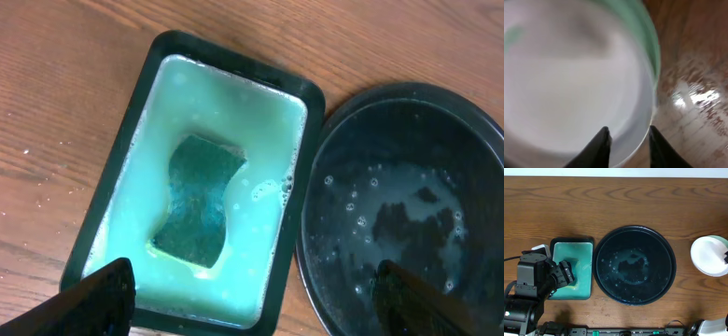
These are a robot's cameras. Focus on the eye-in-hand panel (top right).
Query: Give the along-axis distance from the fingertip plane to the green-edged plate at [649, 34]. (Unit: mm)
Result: The green-edged plate at [649, 34] is 85mm ahead.
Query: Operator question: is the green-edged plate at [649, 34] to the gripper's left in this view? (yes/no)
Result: no
